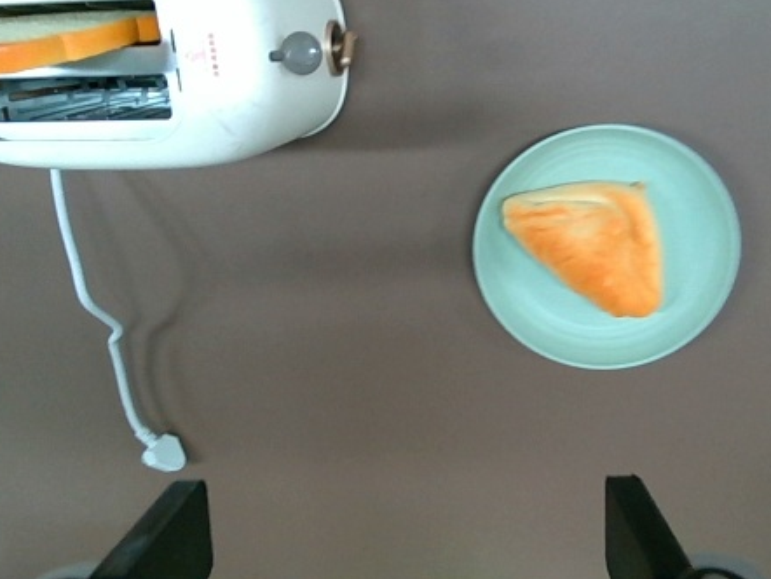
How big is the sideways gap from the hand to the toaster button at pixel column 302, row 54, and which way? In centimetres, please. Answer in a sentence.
Laterally, the toaster button at pixel column 302, row 54 lies away from the gripper tips by 7.9cm to the left.
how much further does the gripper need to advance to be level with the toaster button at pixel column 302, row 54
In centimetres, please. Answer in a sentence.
The remaining forward travel before the fingers are even with the toaster button at pixel column 302, row 54 is 24.5cm.
